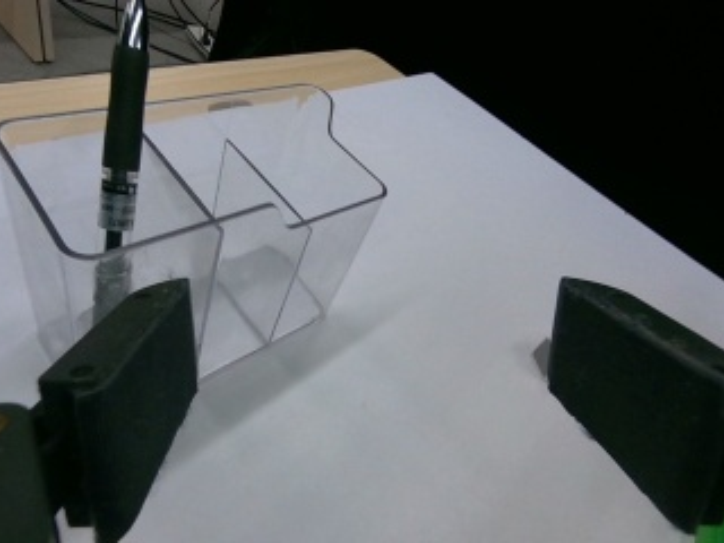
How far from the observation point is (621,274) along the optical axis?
1.282 feet

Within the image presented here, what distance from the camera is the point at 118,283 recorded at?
0.427ft

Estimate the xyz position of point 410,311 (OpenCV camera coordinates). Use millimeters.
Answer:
(28, 23, 289)

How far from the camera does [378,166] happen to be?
1.262 feet

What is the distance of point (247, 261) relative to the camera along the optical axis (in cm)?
16.7

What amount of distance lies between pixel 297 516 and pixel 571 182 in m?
0.400

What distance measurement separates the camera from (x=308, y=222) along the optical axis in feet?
0.580

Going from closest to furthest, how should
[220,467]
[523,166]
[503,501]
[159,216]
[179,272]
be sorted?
[179,272] → [159,216] → [220,467] → [503,501] → [523,166]

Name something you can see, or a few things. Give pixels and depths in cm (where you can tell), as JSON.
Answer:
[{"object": "black pen", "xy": [125, 125], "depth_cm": 15.4}, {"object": "clear two-compartment holder", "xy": [308, 216]}]

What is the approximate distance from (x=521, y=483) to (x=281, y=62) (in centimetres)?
44.0

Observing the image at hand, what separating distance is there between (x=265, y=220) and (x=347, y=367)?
0.114 metres

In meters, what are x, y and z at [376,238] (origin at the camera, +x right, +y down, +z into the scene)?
(0.009, -0.022, 0.324)

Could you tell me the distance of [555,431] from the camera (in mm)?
265

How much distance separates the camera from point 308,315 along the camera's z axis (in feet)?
0.811

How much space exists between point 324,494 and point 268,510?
24mm

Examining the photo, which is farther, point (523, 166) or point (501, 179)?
point (523, 166)

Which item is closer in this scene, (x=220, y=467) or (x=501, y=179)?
(x=220, y=467)

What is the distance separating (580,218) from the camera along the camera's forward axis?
43.1 centimetres
